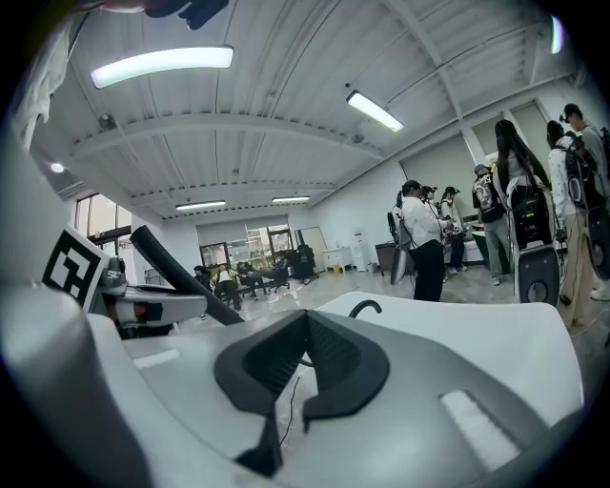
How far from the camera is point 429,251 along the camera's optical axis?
43.83 inches

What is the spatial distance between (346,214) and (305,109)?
3185 mm

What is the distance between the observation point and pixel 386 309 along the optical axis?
36.85 inches

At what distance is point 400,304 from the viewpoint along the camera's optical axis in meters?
0.85

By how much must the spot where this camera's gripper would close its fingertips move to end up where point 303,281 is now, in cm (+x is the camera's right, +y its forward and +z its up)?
(-15.9, 402.1, -112.5)

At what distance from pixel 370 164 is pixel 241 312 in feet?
14.74

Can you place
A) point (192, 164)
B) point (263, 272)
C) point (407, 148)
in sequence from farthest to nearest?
point (263, 272), point (407, 148), point (192, 164)

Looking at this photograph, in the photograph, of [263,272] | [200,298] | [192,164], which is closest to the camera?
[200,298]

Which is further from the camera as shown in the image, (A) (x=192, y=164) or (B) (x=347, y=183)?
(B) (x=347, y=183)

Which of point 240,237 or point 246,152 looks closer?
point 246,152

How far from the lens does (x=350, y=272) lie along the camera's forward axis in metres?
4.15

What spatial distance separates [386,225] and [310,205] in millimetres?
2541

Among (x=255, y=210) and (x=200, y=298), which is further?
(x=255, y=210)

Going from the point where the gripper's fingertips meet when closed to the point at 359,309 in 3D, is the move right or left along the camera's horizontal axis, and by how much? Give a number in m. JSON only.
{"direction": "right", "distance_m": 0.170}

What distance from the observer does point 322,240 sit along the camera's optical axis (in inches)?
193.08

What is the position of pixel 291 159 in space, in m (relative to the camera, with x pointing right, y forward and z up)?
(-0.358, 2.629, 1.621)

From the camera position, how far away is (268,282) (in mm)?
4222

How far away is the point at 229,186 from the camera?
2.88 m

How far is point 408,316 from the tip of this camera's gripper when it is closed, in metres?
1.06

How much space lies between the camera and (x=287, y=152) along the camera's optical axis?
7.802 feet

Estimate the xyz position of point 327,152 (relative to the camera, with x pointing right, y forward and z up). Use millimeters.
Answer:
(362, 2609, 1787)

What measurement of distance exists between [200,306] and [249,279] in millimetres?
3773

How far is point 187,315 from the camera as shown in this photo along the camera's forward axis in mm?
124

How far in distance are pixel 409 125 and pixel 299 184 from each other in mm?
2860

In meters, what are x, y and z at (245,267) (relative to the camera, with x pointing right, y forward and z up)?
(-1.878, 4.012, -0.765)

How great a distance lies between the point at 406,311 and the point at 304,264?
364.9cm

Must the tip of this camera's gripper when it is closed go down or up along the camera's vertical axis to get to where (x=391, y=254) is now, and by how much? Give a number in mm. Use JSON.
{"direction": "down", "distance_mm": 232}
